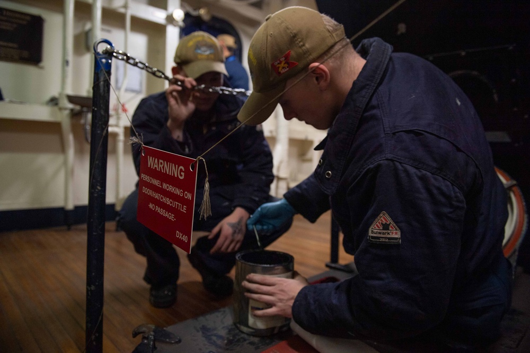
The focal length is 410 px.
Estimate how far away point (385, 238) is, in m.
0.69
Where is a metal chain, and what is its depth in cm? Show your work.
Pixel: (171, 80)
Opposite edges: (102, 51), (249, 94)
Size in the image = √((249 - 102)² + (94 - 51)²) = 153 px
Actual size ≈ 33.3 cm
Distance = focal length × actual size / size in the image = 410 × 33.3 / 153 = 89.2 cm
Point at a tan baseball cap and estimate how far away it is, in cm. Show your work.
Pixel: (283, 56)
Opposite edges: (239, 120), (314, 10)
Size in the image = √((314 - 239)² + (120 - 10)²) = 133 px
Actual size ≈ 26.1 cm
Distance = focal length × actual size / size in the image = 410 × 26.1 / 133 = 80.5 cm
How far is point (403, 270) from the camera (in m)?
0.68
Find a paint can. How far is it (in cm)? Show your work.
Pixel: (248, 305)
Opposite edges: (253, 334), (264, 250)
Size in the image = √((264 - 253)² + (334 - 250)²) = 85 px
Actual size ≈ 19.6 cm
Distance = focal length × actual size / size in the image = 410 × 19.6 / 85 = 94.5 cm
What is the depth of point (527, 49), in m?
1.25
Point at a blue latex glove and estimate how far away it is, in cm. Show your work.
Pixel: (271, 216)
Opposite edges: (246, 226), (292, 207)
Size in the image = √((292 - 246)² + (226 - 207)²) = 50 px
Actual size ≈ 14.3 cm
Distance = focal length × actual size / size in the image = 410 × 14.3 / 50 = 117.3 cm
